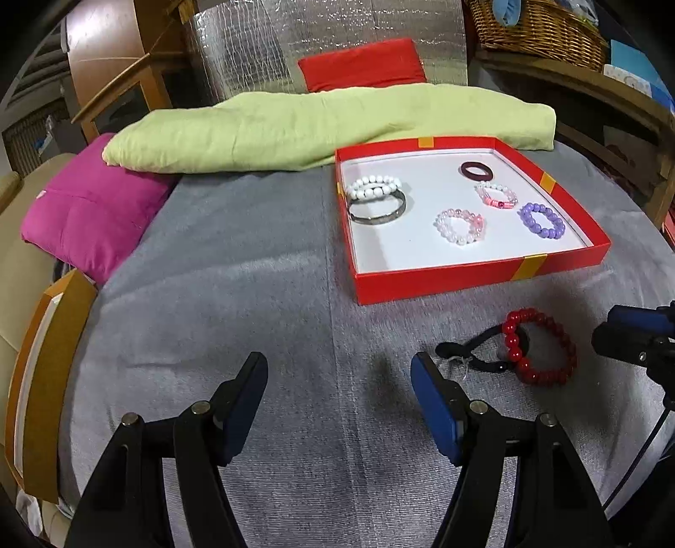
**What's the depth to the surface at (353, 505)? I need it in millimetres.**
Close to 106 mm.

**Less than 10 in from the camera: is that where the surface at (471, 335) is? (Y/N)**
Y

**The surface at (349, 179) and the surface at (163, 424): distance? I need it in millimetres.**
It comes to 324 mm.

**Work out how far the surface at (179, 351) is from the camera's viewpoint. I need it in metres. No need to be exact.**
Roughly 0.19 m.

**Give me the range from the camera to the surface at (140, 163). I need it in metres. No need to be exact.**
Close to 0.31 m.

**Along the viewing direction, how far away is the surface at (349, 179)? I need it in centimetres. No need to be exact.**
32 cm from the camera.

